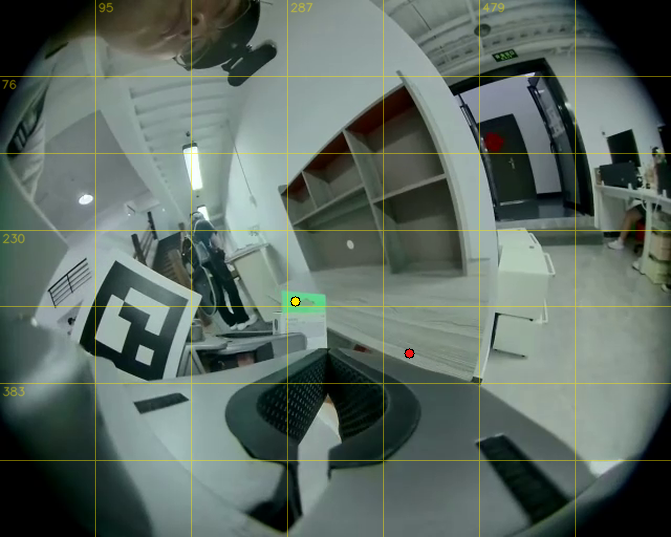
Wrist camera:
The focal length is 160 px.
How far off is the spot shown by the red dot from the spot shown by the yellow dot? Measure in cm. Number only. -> 20.6
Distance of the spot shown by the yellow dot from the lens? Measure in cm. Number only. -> 18.3
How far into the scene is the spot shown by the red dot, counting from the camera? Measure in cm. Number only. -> 23.1
